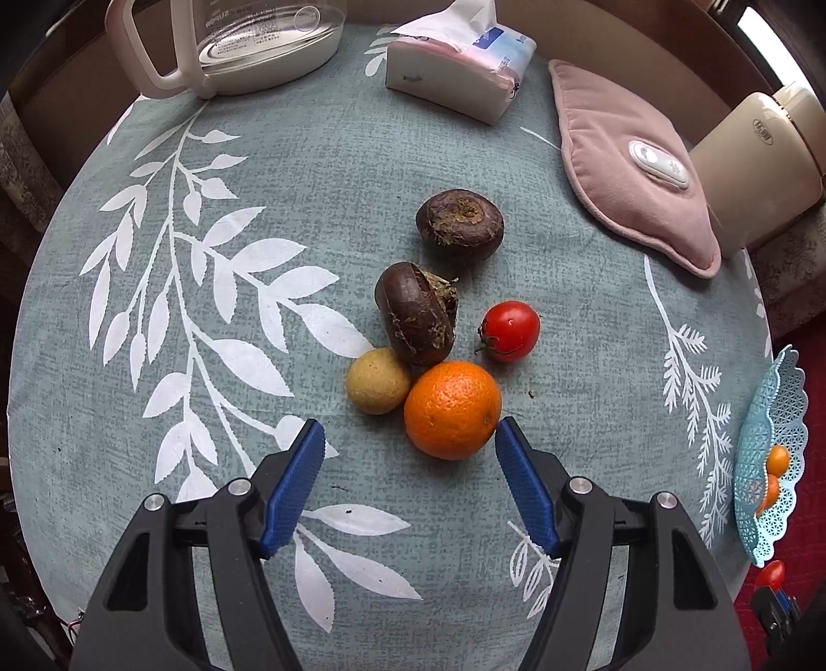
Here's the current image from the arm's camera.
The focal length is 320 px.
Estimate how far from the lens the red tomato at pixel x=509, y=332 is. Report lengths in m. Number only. 0.13
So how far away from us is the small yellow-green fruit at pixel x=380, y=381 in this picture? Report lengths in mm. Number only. 118
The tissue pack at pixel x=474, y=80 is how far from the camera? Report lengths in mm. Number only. 157
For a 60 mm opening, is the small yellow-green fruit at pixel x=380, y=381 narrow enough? Yes.
